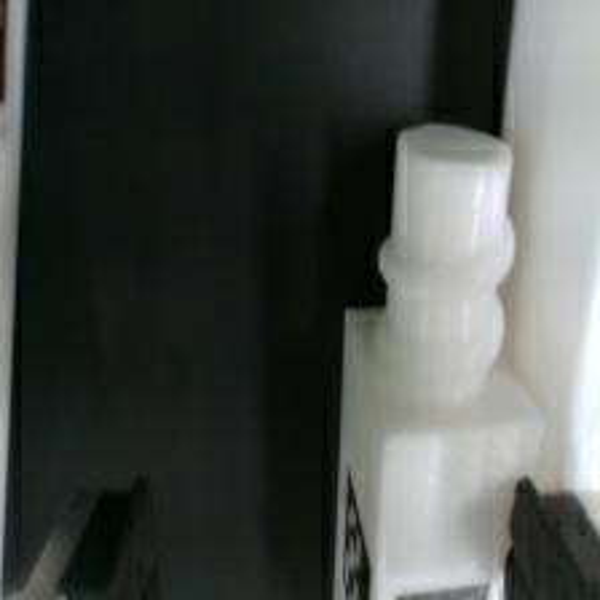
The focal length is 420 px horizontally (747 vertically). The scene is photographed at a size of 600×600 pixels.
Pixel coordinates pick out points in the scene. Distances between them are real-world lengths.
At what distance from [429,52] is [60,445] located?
0.10m

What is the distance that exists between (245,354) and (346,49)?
0.148ft

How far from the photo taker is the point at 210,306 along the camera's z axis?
0.316ft

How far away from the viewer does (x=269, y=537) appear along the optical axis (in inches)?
4.44

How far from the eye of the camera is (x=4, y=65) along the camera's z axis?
2.93 inches

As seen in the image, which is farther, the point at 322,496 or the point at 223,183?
the point at 322,496

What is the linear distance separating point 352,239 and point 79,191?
0.190 ft

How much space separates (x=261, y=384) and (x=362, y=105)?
0.143 ft

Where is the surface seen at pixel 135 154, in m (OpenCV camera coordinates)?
(-0.034, -0.016, 0.086)

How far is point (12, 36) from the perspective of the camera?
7.4 cm

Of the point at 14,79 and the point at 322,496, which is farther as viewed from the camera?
the point at 322,496

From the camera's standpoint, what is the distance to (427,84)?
91 mm

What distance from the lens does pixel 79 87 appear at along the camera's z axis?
8.2 cm

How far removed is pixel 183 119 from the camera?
0.09 metres

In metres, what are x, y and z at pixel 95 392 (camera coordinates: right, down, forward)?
(-0.048, 0.013, 0.097)

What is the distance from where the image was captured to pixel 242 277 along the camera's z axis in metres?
0.10

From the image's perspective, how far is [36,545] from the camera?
104 millimetres

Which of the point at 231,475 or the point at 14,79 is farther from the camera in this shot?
the point at 231,475

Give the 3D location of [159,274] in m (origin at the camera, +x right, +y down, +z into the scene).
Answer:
(-0.032, -0.003, 0.093)

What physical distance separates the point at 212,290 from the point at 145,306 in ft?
0.05
